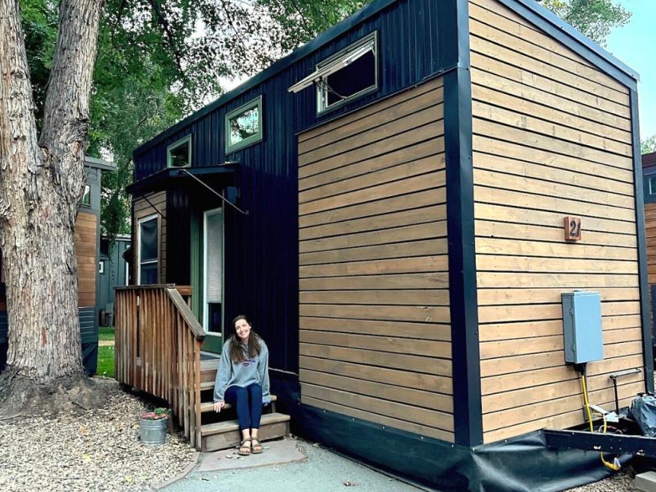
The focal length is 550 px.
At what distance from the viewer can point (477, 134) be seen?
3991 millimetres

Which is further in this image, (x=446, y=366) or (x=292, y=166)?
(x=292, y=166)

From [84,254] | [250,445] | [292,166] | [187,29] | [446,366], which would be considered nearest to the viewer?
[446,366]

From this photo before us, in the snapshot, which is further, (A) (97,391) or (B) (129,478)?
(A) (97,391)

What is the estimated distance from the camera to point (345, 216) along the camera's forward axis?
4977 mm

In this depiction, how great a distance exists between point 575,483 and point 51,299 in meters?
5.39

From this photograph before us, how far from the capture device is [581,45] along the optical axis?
16.3 feet

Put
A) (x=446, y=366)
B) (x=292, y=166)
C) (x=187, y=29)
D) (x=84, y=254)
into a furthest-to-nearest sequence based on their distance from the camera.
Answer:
1. (x=187, y=29)
2. (x=84, y=254)
3. (x=292, y=166)
4. (x=446, y=366)

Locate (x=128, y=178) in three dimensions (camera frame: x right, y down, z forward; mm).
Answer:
(-7220, -2466, 20192)

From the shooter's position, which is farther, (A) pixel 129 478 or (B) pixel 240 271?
(B) pixel 240 271

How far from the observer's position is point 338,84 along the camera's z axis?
5303 millimetres

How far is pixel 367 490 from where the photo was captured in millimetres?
4022

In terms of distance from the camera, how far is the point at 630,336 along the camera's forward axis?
5.03 m

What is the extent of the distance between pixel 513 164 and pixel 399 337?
1621 mm

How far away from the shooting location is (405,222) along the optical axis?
4.32 meters

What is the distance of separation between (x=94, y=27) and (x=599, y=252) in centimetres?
635

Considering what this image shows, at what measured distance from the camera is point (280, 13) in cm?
1402

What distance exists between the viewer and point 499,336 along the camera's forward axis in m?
3.94

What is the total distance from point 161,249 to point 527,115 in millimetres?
6190

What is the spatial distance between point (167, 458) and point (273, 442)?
997mm

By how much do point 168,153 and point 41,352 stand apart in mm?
3986

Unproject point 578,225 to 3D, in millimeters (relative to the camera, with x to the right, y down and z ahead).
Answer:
(2142, -177, 4604)

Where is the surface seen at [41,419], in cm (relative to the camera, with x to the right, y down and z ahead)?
(-279, 169, 545)
